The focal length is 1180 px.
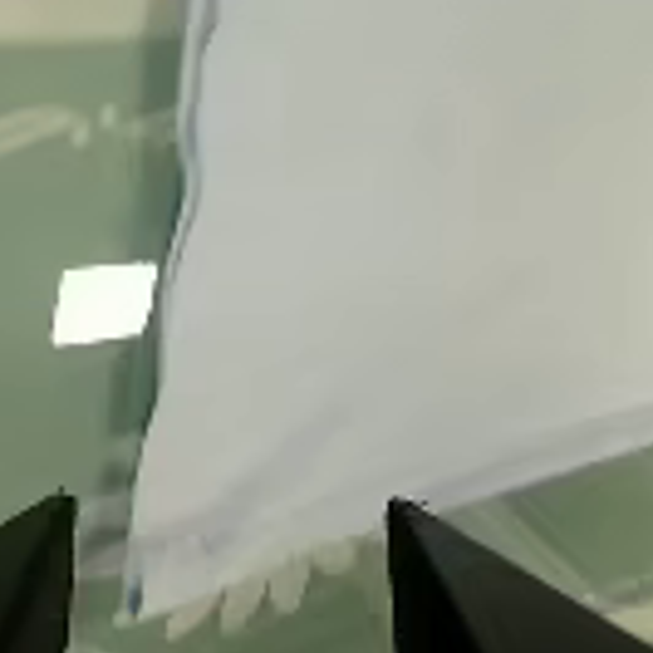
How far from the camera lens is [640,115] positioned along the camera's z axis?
12.71 inches

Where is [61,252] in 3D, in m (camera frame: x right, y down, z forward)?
(-0.054, -0.015, 0.240)

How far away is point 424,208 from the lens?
293 millimetres

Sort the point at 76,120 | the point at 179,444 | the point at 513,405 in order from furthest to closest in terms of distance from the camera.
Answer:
the point at 513,405 > the point at 179,444 > the point at 76,120

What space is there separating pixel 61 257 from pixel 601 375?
201mm

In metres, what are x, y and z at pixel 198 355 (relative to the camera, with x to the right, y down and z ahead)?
(-0.030, 0.007, 0.276)

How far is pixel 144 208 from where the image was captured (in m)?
0.246

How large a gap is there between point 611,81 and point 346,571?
0.533 ft

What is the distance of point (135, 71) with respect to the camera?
0.748ft

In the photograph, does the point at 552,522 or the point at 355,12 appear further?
the point at 552,522

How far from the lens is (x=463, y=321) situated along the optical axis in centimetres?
32.5

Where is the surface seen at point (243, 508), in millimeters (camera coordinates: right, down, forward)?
(-22, 49, 315)

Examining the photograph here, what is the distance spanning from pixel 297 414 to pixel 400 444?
4.5 centimetres

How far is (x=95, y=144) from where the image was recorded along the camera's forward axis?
231 mm

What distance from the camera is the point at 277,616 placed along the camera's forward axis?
1.164 feet

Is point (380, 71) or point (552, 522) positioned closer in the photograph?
point (380, 71)

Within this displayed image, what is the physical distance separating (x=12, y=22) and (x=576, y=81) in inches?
5.91

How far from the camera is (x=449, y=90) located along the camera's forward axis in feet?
0.910

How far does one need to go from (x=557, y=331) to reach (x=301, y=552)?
9.9 cm

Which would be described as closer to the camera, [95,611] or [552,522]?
[95,611]

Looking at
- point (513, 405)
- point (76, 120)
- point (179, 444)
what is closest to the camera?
point (76, 120)

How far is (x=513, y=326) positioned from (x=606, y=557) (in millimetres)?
157

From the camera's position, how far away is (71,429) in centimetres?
26.7
